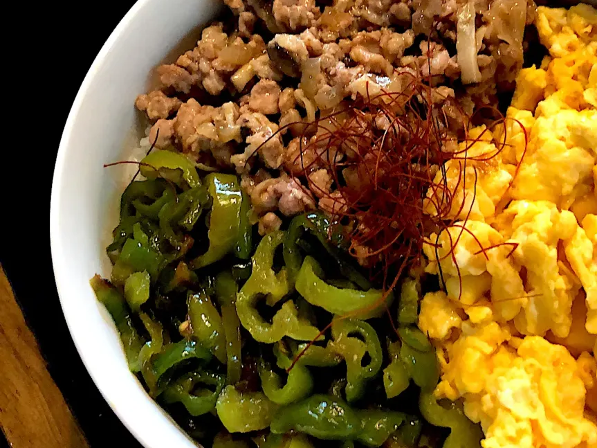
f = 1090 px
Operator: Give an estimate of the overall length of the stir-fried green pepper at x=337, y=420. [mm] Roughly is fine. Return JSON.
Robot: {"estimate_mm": 29}
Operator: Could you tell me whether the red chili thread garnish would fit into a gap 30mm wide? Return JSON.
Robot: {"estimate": false}
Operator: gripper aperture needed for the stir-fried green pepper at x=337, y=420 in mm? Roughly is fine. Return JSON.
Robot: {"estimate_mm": 9}
